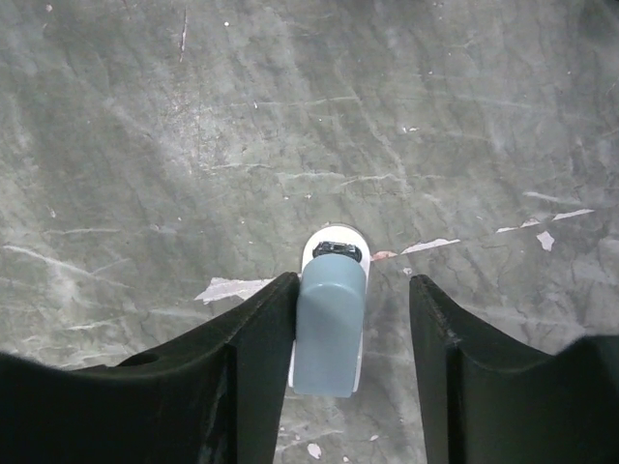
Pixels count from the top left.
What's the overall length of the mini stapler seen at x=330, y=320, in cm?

about 6.7 centimeters

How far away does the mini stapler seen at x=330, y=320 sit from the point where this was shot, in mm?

about 134 millimeters

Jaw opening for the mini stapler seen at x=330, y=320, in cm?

about 2.1 centimeters

